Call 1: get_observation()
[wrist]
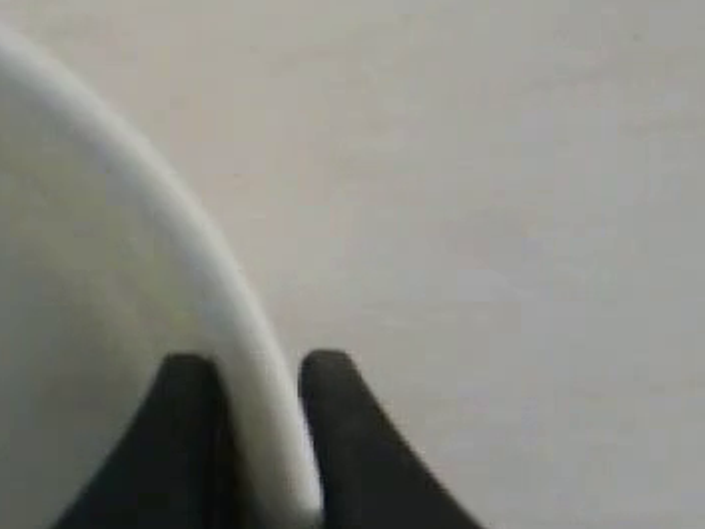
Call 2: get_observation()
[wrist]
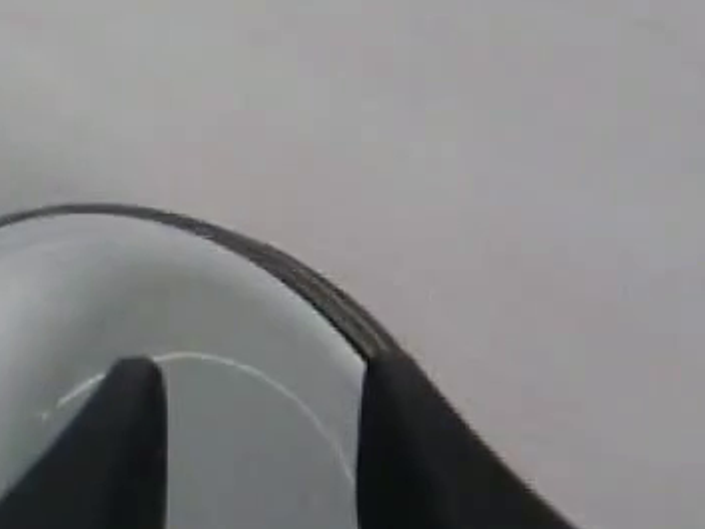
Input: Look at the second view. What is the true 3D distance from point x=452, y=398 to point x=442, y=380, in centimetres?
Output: 0.5cm
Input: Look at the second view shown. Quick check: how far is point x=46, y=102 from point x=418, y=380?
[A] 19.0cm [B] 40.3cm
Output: A
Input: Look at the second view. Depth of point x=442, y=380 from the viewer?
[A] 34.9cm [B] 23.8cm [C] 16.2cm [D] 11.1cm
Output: B
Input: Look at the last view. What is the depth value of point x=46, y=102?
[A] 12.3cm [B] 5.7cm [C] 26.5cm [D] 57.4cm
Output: C
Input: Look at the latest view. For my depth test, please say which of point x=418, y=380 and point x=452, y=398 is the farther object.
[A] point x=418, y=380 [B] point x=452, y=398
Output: B
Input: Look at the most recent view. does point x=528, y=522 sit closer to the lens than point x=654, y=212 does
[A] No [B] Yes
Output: B
